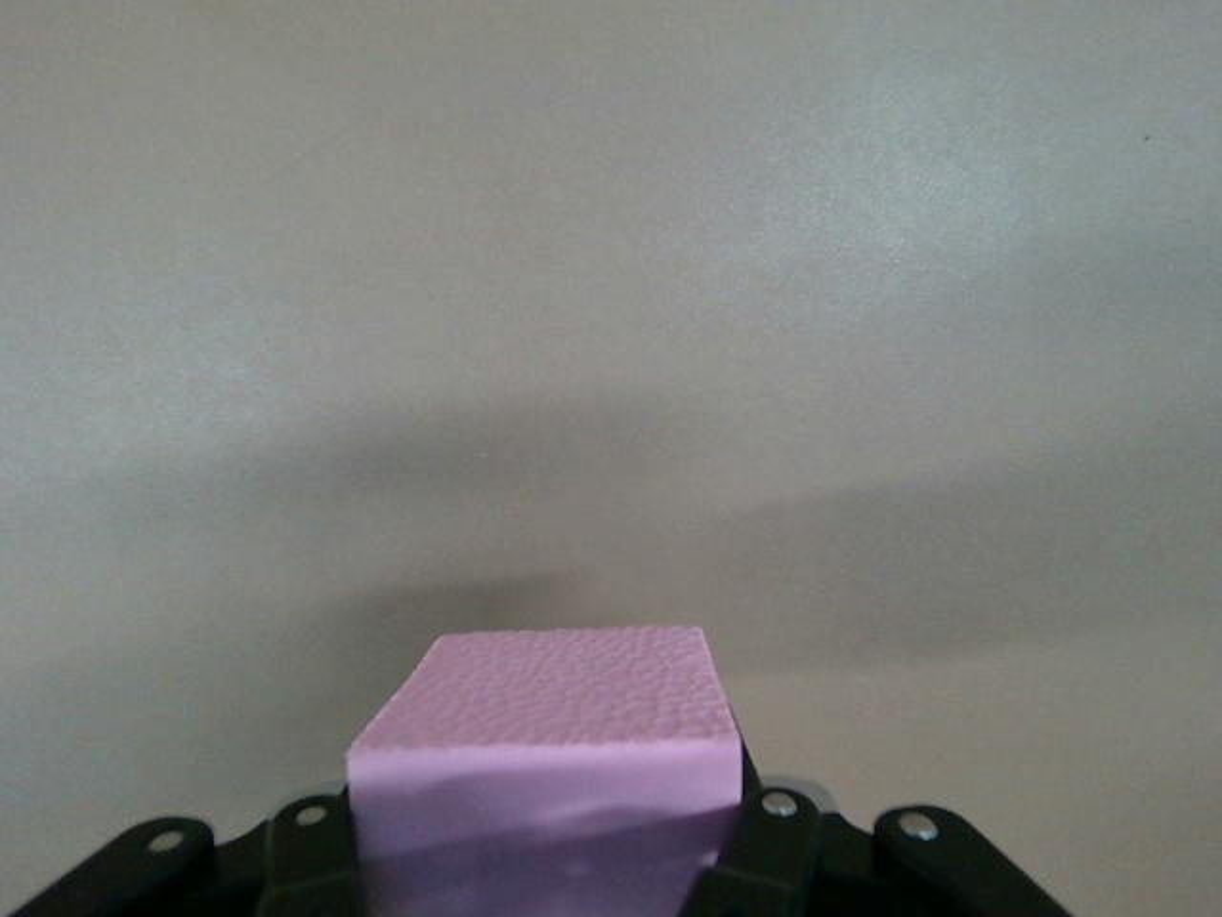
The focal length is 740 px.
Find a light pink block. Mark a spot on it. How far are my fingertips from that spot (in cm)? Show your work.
Where the fingertips would meet: pixel (567, 730), depth ≈ 16.4 cm
Light pink block: pixel (545, 772), depth ≈ 10.9 cm
Ahead = object depth − fingertip depth = 10.9 − 16.4 = -5.5 cm
Right of the fingertips ≈ 0.0 cm
Down from the fingertips ≈ -1.4 cm
Straight-line distance = √(ahead² + right² + down²) = √((-5.5)² + 0.0² + (-1.4)²) = 5.7 cm
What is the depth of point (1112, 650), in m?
0.28
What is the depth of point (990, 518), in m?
0.27
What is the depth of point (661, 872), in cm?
11.1
